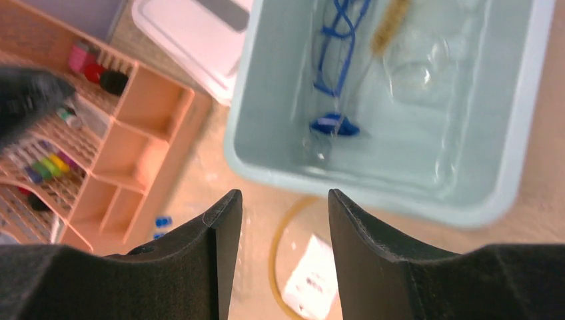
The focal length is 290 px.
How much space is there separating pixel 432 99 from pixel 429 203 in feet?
0.59

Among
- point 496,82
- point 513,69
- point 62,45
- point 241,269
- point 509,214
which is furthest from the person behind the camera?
point 62,45

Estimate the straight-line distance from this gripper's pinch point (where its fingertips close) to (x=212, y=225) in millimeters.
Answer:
59

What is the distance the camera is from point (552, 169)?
0.28 metres

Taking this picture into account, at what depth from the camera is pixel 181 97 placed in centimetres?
45.2

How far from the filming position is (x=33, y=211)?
0.49m

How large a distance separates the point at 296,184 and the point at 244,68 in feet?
0.36

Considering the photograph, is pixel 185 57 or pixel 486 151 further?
pixel 185 57

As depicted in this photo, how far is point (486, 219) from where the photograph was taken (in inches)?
6.97

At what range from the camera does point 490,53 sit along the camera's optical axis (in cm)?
25.6

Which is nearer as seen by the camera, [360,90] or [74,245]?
[360,90]

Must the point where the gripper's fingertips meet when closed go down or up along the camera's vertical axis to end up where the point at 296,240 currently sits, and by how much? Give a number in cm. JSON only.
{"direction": "down", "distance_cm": 8.1}

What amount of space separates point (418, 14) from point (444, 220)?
0.873 ft

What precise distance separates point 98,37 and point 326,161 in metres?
0.51

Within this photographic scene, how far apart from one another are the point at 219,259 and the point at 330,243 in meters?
0.28

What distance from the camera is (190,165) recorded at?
43.8 cm

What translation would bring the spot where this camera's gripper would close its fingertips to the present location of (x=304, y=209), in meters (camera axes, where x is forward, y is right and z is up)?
(0.220, 0.023, -0.042)

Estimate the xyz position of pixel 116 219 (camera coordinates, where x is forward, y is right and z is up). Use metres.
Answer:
(0.422, -0.253, -0.081)

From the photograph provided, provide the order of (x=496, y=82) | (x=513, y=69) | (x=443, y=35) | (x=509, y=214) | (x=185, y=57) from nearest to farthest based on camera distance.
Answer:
1. (x=513, y=69)
2. (x=496, y=82)
3. (x=509, y=214)
4. (x=443, y=35)
5. (x=185, y=57)

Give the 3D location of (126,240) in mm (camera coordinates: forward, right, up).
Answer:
(419, -235, -110)

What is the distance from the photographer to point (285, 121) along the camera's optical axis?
322 millimetres

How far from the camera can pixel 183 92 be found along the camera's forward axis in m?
0.45

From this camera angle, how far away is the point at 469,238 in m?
0.30

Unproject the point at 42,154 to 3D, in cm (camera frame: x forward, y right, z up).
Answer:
(47.3, -40.6, 1.7)

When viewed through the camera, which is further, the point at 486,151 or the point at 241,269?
the point at 241,269

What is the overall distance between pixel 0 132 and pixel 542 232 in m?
0.42

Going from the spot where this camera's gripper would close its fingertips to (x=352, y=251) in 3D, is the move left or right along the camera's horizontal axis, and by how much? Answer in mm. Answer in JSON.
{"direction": "right", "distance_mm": 22}
